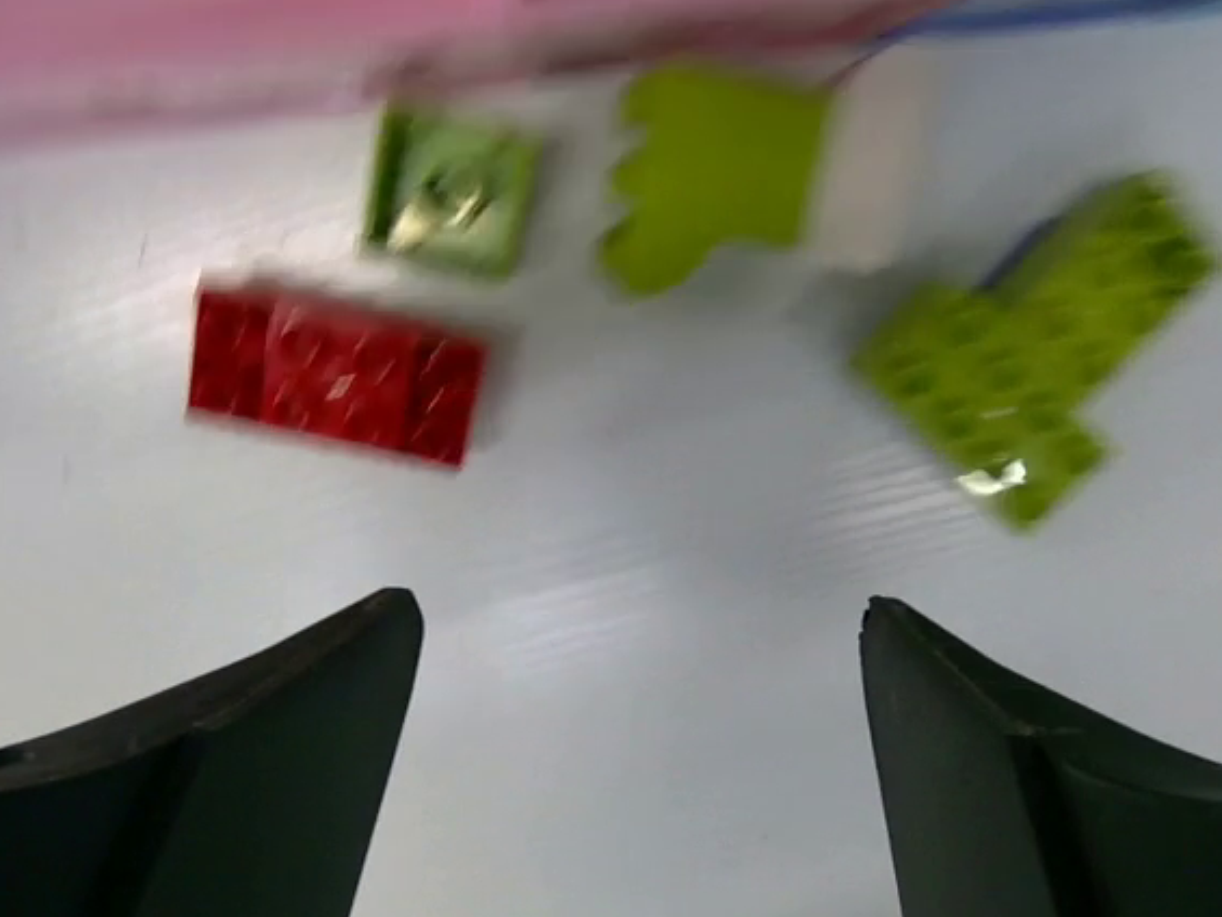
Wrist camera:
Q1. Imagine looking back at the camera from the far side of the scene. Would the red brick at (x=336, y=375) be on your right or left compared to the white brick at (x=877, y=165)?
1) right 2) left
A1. 1) right

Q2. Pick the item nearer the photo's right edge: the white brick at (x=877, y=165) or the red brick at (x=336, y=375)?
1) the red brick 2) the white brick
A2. 2) the white brick

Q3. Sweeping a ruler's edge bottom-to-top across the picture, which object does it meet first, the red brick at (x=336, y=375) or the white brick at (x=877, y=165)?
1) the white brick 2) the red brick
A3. 2) the red brick

